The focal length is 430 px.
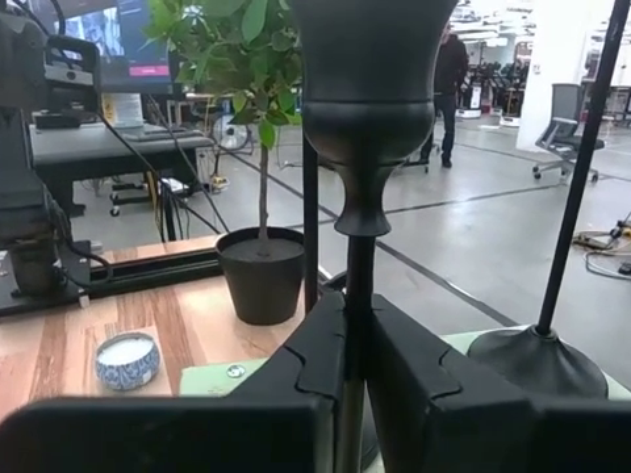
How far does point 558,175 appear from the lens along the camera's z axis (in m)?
4.917

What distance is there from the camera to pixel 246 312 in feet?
1.802

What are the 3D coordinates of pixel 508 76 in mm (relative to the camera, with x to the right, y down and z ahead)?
(2561, -2124, 5652)

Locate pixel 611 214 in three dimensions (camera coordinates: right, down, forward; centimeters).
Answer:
(257.0, -18.8, 367.7)

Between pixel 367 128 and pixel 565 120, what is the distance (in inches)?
213.66

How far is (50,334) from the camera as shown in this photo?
525 mm

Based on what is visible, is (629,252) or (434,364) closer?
(434,364)

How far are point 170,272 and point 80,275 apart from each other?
0.124 meters

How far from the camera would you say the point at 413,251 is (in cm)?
298.3

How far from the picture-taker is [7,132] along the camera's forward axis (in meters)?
0.507

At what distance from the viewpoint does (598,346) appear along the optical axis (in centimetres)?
201.2

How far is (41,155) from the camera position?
33.83 inches

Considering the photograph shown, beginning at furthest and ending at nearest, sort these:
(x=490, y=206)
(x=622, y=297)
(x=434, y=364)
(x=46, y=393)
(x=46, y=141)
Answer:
(x=490, y=206) > (x=622, y=297) > (x=46, y=141) > (x=46, y=393) > (x=434, y=364)

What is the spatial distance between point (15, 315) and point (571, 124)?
5217 mm

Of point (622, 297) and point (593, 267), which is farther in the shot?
point (593, 267)

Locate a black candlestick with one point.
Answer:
(349, 197)

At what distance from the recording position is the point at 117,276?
2.126 ft

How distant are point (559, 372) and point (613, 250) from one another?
344.8cm
